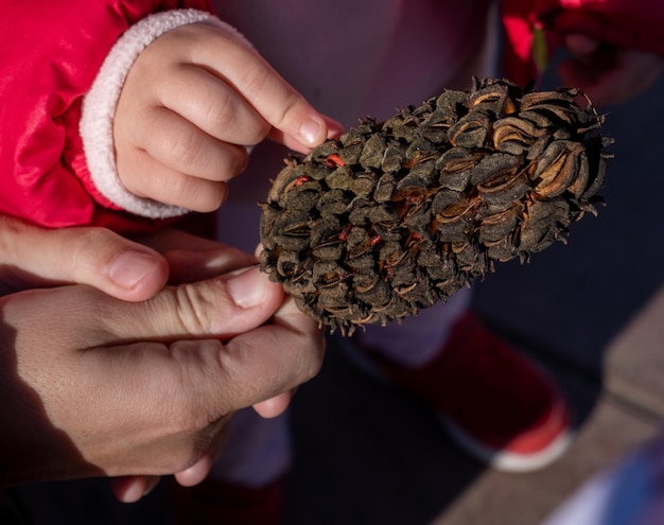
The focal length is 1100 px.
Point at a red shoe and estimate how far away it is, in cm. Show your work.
Location: (489, 400)
Edge pixels: (368, 349), (563, 451)
Size in pixels = √((563 − 368)² + (451 − 349)²) = 220 px
Physical size ≈ 14.0 cm
Distance = focal length × physical size / size in pixels = 1100 × 14.0 / 220 = 70.0 cm
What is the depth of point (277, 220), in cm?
37.5
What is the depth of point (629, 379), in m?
0.710
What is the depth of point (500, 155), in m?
0.343
